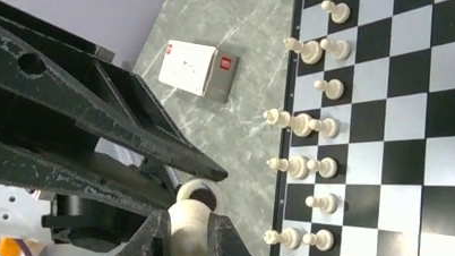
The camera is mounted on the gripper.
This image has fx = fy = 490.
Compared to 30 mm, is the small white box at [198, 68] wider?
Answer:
Yes
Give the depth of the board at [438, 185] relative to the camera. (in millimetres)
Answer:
315 mm
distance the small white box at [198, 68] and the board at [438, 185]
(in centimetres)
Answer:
29.8 cm
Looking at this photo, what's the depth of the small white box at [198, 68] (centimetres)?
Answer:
53.8 cm
